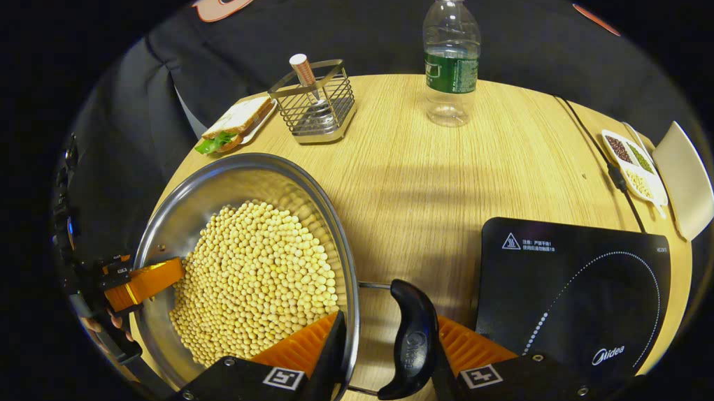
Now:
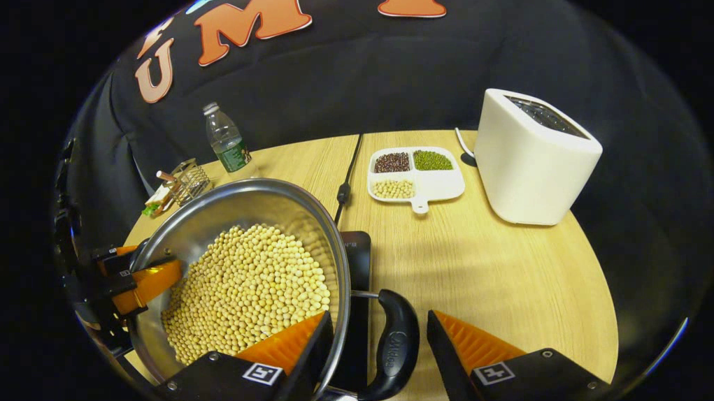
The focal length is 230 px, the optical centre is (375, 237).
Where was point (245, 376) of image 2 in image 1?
on the gripper
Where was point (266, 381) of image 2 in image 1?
on the gripper
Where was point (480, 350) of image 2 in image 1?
on the gripper
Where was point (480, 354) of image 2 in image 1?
on the gripper
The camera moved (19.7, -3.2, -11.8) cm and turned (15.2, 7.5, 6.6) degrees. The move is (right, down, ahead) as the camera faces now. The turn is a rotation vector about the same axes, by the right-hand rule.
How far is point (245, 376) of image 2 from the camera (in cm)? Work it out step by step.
Match in image 1: it moves with the camera, so can't triangulate
Depth ≈ 6.0 cm
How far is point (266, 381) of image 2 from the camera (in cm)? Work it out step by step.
Match in image 1: it moves with the camera, so can't triangulate
Depth ≈ 6.0 cm
